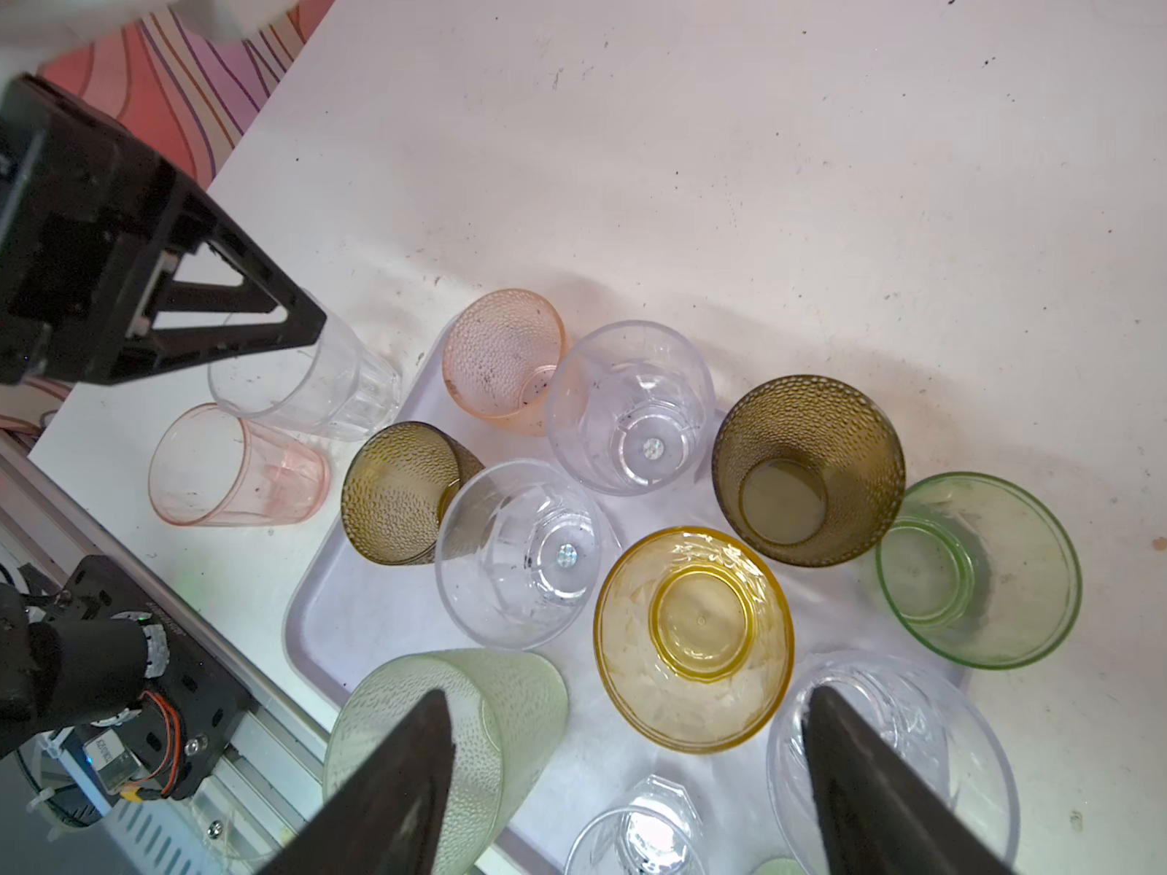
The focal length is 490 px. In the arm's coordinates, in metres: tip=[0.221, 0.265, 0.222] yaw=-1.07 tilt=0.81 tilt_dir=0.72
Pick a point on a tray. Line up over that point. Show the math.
Tray: pixel (369, 615)
Where the gripper would land: (692, 642)
Error right in the image ≈ -0.219 m
Error up in the image ≈ 0.015 m
Image right, in the arm's axes = (cos(yaw), sin(yaw)) = (cos(-1.07), sin(-1.07)) = (0.480, -0.877)
Image up, in the arm's axes = (-sin(yaw), cos(yaw)) = (0.877, 0.480)
Move = error right * image right + error up * image up = -0.219 * (0.480, -0.877) + 0.015 * (0.877, 0.480) = (-0.092, 0.199) m
Goal = tip + move = (0.221, 0.265) + (-0.092, 0.199) = (0.129, 0.464) m
Length of the move = sqrt((-0.092)^2 + 0.199^2) = 0.219 m
Already lined up (within 0.02 m)? 0.219 >= 0.02, so no
